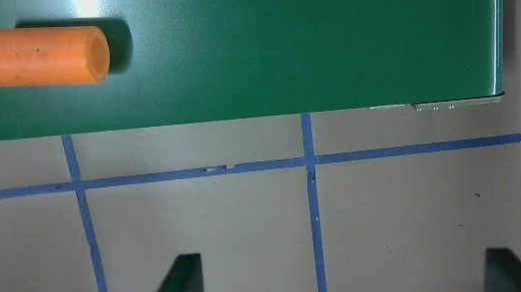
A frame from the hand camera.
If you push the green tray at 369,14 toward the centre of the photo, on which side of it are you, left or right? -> Right
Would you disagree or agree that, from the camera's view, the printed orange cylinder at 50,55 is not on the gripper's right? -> Agree
